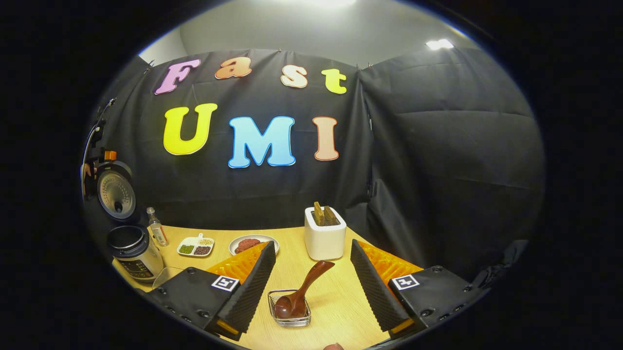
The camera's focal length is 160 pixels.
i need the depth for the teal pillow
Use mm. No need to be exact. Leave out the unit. no teal pillow in view
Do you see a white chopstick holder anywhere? yes
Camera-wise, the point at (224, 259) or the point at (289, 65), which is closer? point at (224, 259)
